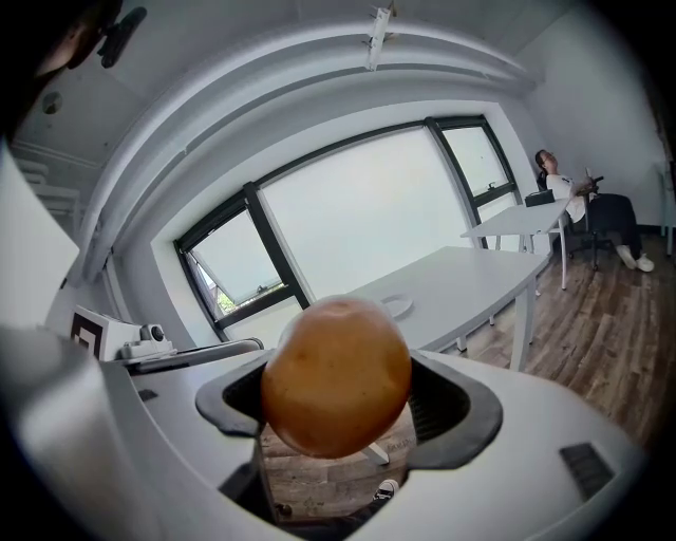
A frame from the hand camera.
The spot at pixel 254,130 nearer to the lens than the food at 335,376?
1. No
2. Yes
1
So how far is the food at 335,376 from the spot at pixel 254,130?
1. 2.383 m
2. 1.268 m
2
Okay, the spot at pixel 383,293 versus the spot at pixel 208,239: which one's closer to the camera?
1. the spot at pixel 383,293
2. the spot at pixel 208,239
1
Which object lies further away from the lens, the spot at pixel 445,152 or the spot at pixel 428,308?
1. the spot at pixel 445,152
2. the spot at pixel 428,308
1
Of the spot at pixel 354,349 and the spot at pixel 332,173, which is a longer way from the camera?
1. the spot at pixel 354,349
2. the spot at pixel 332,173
2
